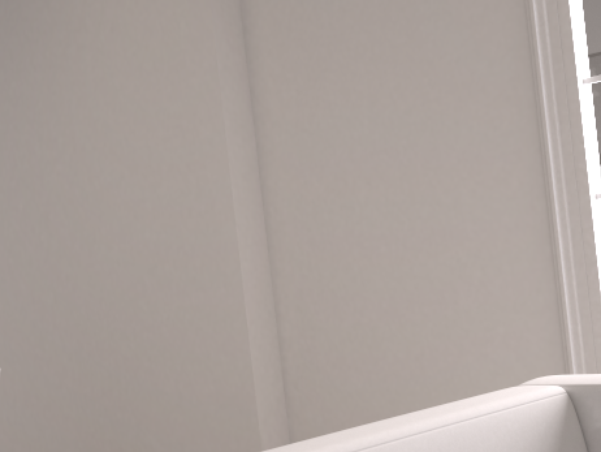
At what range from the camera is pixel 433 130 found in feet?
14.9

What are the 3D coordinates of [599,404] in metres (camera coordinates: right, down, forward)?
(0.63, 0.38, 2.48)

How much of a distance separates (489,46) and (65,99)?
239cm

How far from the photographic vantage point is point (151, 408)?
18.1ft

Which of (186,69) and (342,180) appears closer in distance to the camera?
(342,180)

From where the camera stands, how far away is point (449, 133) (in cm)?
450

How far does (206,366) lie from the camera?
5232 millimetres

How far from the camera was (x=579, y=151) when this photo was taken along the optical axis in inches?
163

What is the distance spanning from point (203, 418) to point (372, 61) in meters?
1.79

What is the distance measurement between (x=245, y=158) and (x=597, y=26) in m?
1.67

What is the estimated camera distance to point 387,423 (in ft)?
7.16

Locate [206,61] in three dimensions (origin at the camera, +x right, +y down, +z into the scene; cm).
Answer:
(-42, -72, 513)

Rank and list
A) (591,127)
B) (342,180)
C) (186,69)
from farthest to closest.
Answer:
1. (186,69)
2. (342,180)
3. (591,127)

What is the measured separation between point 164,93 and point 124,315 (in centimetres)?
112

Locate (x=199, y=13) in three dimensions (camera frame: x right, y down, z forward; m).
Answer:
(-0.45, -0.93, 5.14)

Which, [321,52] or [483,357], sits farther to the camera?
[321,52]

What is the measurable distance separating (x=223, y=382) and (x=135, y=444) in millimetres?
745

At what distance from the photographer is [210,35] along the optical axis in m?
5.10

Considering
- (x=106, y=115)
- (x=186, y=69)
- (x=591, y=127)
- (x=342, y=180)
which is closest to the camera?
(x=591, y=127)

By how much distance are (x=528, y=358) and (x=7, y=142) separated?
127 inches

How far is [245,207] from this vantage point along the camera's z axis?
16.8 feet

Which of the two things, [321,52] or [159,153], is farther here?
[159,153]

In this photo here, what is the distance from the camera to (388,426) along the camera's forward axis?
7.04 feet
